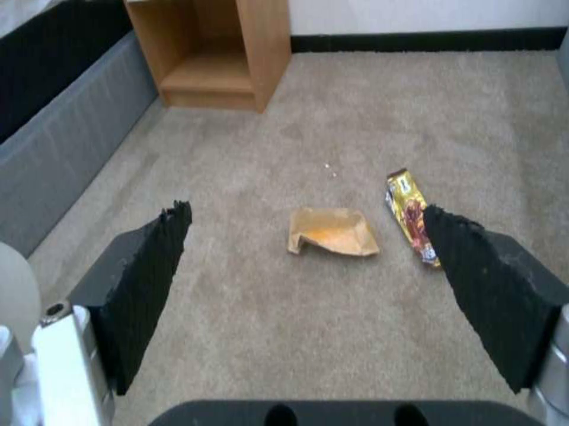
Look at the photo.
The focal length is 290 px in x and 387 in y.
Input: Order the yellow-brown candy wrapper at pixel (410, 213) and point (216, 21) by distance to the camera: which is closest? Reply in plain English.
Output: The yellow-brown candy wrapper at pixel (410, 213), by the look of it.
Input: Pick the nearer of point (406, 35) and the tan paper scrap at pixel (332, 231). Reply in plain English.
Output: The tan paper scrap at pixel (332, 231) is the nearer one.
Input: Give the depth of point (372, 382) relative to the camera. [inches] Reply in plain English.
Output: Estimated at 18.1 in.
